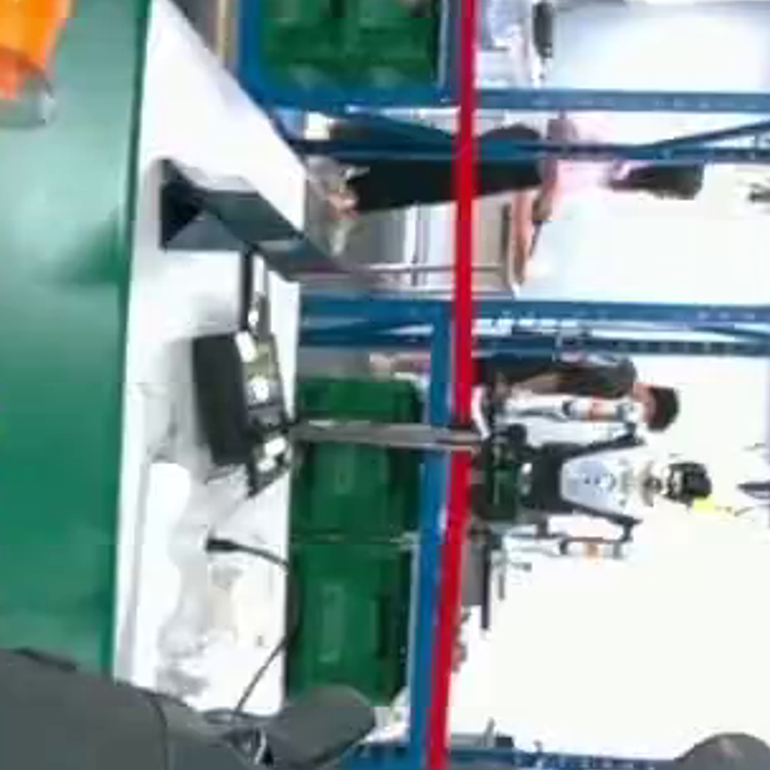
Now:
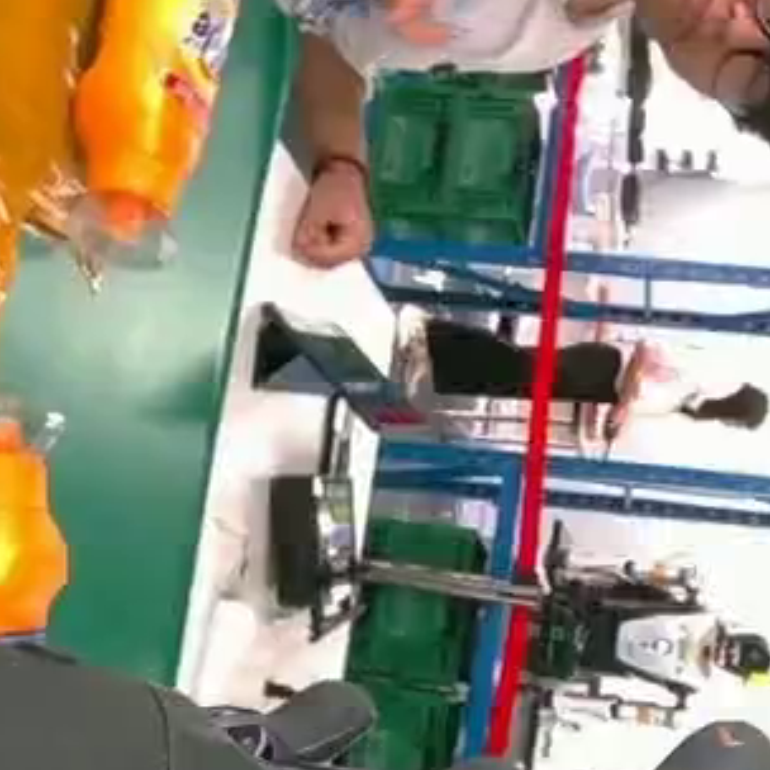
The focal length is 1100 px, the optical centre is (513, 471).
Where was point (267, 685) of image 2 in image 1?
[208, 540]
